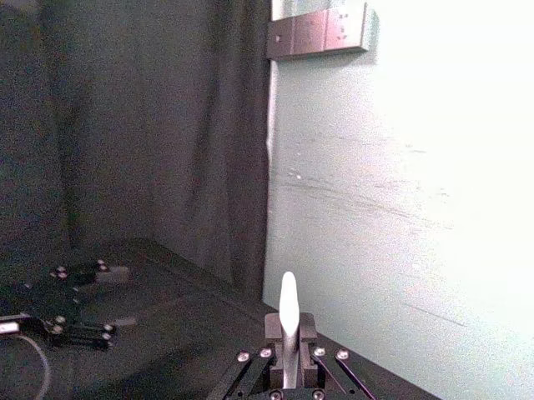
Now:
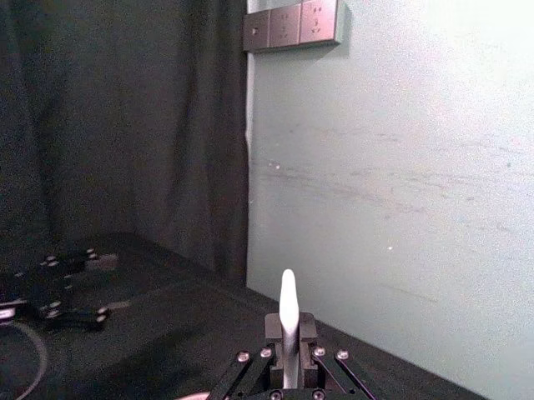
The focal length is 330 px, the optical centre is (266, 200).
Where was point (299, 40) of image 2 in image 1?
[323, 47]
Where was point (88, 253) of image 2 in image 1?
[99, 265]
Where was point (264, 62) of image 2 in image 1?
[287, 69]
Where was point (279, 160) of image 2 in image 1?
[301, 170]
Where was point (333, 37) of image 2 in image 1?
[359, 45]
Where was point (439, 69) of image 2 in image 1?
[474, 78]
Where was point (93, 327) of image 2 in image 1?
[98, 345]
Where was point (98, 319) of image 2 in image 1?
[103, 336]
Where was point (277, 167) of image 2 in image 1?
[298, 176]
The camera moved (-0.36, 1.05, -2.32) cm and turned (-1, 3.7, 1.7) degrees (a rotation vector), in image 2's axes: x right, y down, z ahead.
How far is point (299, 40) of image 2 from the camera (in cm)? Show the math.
In image 1: (323, 47)
Lens distortion: small
Without the rotation = (323, 47) rotated by (1, -3.7, -1.7) degrees = (297, 40)
Disparity in x = 297 - 299 = -2 px, too small to triangulate
Depth by eye ≈ 73.2 cm
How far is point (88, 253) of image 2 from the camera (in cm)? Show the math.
In image 1: (99, 265)
Lens distortion: small
Without the rotation = (99, 265) rotated by (1, -3.7, -1.7) degrees = (74, 267)
Disparity in x = 74 - 88 = -14 px
Pixels from centre = 74 - 266 = -192 px
Depth = (focal length × move right - pixels from centre × move ahead) / disparity = (330 × (-0.36) - (-192) × (-2.32)) / (-14) = (-118.8 - 445.44) / (-14) = -564.24 / (-14) = 40.3 cm
